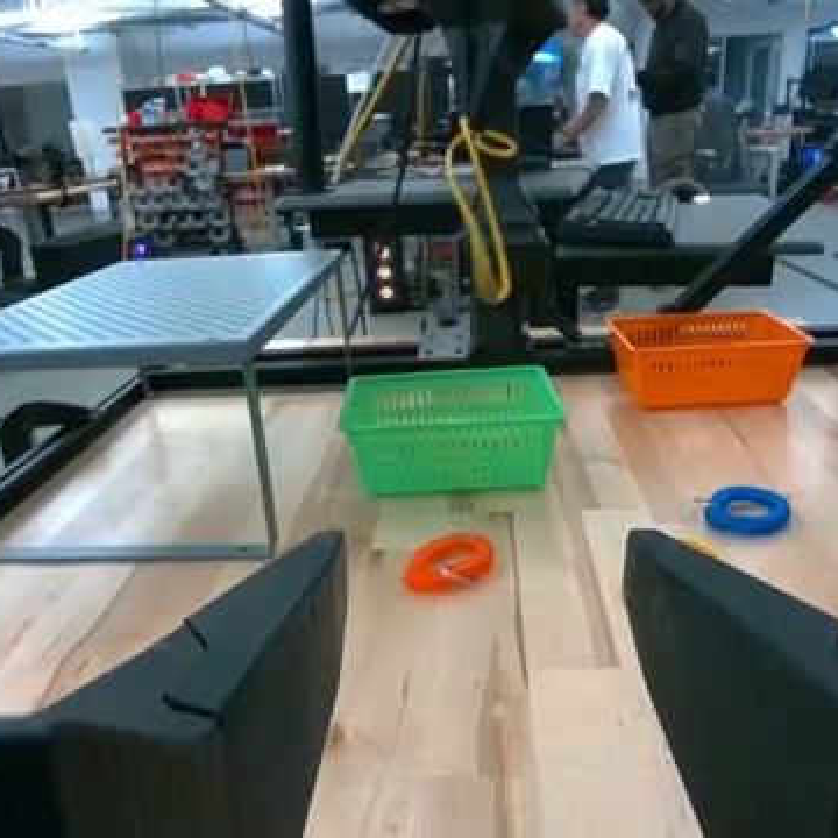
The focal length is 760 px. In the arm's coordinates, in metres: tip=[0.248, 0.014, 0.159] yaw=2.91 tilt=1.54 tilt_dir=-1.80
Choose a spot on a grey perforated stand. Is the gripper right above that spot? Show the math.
Grey perforated stand: pixel (159, 313)
Going straight down, the gripper lands: below the picture
Gap right in the picture ≈ -0.180 m
Gap up in the picture ≈ 0.377 m
Picture right, in the arm's axes = (cos(yaw), sin(yaw)) = (cos(2.91), sin(2.91)) = (-0.973, 0.230)
Picture up, in the arm's axes = (-sin(yaw), cos(yaw)) = (-0.230, -0.973)
Move = gap right · picture right + gap up · picture up = -0.180 · (-0.973, 0.230) + 0.377 · (-0.230, -0.973) = (0.088, -0.408) m
New position = tip + move = (0.248, 0.014) + (0.088, -0.408) = (0.336, -0.394) m
Length of the move = √(0.088² + (-0.408)²) = 0.417 m
Lined up (within 0.02 m)? 0.417 ≥ 0.02, so no
